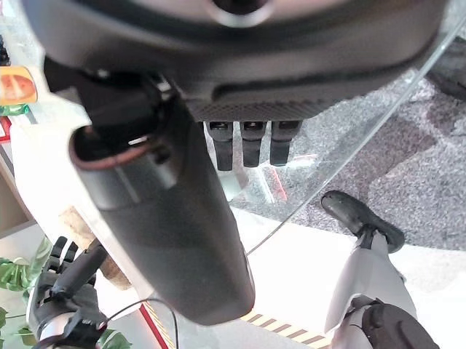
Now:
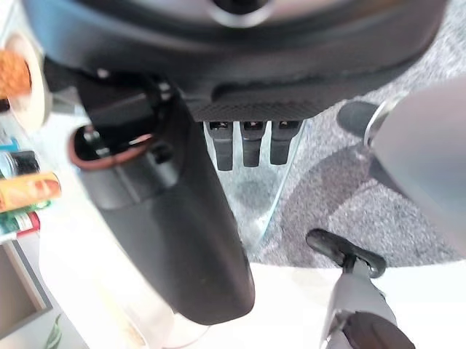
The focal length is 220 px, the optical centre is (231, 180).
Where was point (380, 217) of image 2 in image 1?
[418, 191]
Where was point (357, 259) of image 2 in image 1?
[377, 232]
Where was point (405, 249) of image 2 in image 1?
[433, 229]
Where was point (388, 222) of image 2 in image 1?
[426, 197]
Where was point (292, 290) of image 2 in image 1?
[290, 245]
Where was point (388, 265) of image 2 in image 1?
[406, 241]
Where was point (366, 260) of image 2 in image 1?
[386, 234]
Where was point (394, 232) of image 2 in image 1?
[428, 209]
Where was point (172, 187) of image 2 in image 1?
on the gripper
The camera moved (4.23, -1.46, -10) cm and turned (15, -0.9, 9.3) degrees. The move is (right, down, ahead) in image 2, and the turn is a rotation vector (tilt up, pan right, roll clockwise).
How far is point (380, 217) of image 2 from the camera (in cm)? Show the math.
In image 1: (418, 191)
Lens distortion: small
Corrected for the turn = (418, 191) rotated by (-15, 0.9, -9.3) degrees = (434, 218)
Shift in x = 434 − 380 = 54 px
Pixels from centre = 434 − 231 = 203 px
Depth = (focal length × move right − pixels from centre × move ahead) / shift = (220 × 4.23 − 203 × (-10)) / 54 = (930.6 − (-2030)) / 54 = 2960.6 / 54 = 54.8 cm
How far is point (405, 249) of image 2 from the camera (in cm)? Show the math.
In image 1: (433, 229)
Lens distortion: small
Corrected for the turn = (433, 229) rotated by (-15, 0.9, -9.3) degrees = (467, 257)
Shift in x = 467 − 405 = 62 px
Pixels from centre = 467 − 231 = 236 px
Depth = (focal length × move right − pixels from centre × move ahead) / shift = (220 × 4.23 − 236 × (-10)) / 62 = (930.6 − (-2360)) / 62 = 3290.6 / 62 = 53.1 cm
